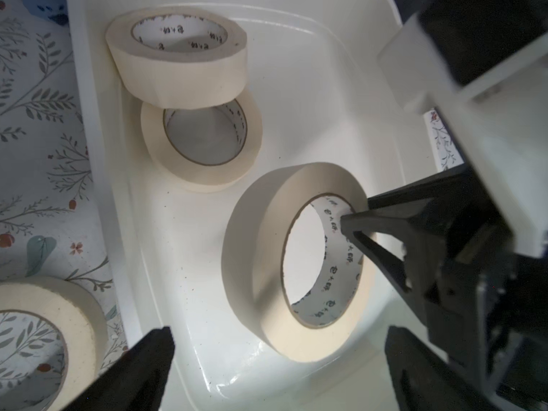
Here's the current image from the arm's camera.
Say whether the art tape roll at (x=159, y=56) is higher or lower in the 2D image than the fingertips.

The art tape roll at (x=159, y=56) is higher in the 2D image.

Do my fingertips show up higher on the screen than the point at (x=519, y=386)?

Yes.

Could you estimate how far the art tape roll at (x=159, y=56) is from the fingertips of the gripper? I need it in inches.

The distance from the fingertips to the art tape roll at (x=159, y=56) is 7.8 inches.

